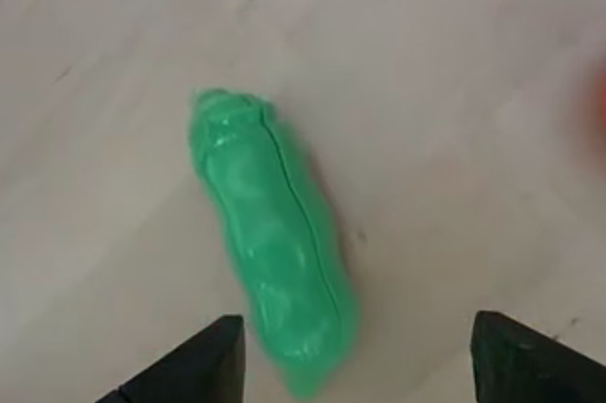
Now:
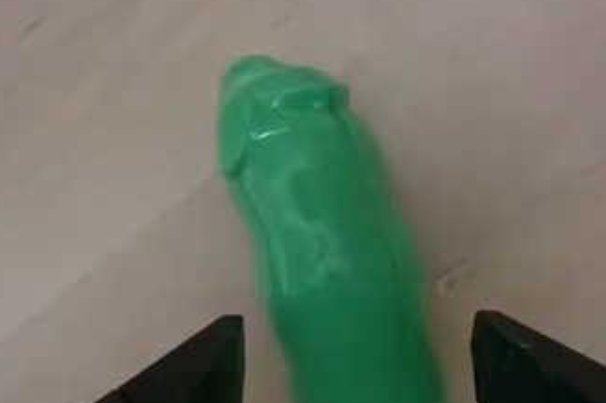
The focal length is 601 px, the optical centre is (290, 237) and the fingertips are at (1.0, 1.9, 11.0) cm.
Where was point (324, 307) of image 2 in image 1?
[269, 259]
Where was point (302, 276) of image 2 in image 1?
[252, 242]
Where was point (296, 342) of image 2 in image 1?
[252, 286]
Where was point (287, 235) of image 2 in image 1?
[240, 214]
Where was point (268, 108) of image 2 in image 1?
[220, 125]
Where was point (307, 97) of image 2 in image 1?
[245, 115]
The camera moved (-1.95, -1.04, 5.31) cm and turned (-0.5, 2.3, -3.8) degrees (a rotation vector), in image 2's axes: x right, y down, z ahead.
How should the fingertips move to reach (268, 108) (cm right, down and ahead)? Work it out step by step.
In image 1: (220, 125)
Lens distortion: small
Corrected for the turn = (220, 125) rotated by (0.5, -2.3, 3.8) degrees = (203, 114)
Disparity in x = 203 - 268 = -65 px
Pixels from centre = 203 - 290 = -87 px
Depth = (focal length * move right - pixels from centre * move ahead) / disparity = (601 * (-1.95) - (-87) * 5.31) / (-65) = (-1171.95 - (-461.97)) / (-65) = -709.98 / (-65) = 10.9 cm
Right of the camera = (x - centre x) * depth / focal length = (268 - 290) * 10.9 / 601 = -0.4 cm
Down from the camera = (y - centre y) * depth / focal length = (108 - 237) * 10.9 / 601 = -2.3 cm
Offset = (right, down, depth) - fingertips = (-0.4, -2.3, 10.9) - (1.0, 1.9, 11.0) = (-1.4, -4.2, -0.1) cm
If I closed now, would that point be between the fingertips? no
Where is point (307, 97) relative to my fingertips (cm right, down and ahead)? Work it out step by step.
In image 1: (245, 115)
Lens distortion: small
Corrected for the turn = (245, 115) rotated by (0.5, -2.3, 3.8) degrees = (229, 106)
Disparity in x = 229 - 307 = -78 px
Pixels from centre = 229 - 290 = -61 px
Depth = (focal length * move right - pixels from centre * move ahead) / disparity = (601 * (-1.95) - (-61) * 5.31) / (-78) = (-1171.95 - (-323.91)) / (-78) = -848.04 / (-78) = 10.9 cm
Right of the camera = (x - centre x) * depth / focal length = (307 - 290) * 10.9 / 601 = 0.3 cm
Down from the camera = (y - centre y) * depth / focal length = (97 - 237) * 10.9 / 601 = -2.5 cm
Offset = (right, down, depth) - fingertips = (0.3, -2.5, 10.9) - (1.0, 1.9, 11.0) = (-0.7, -4.4, -0.1) cm
If I closed now, would that point be between the fingertips? no
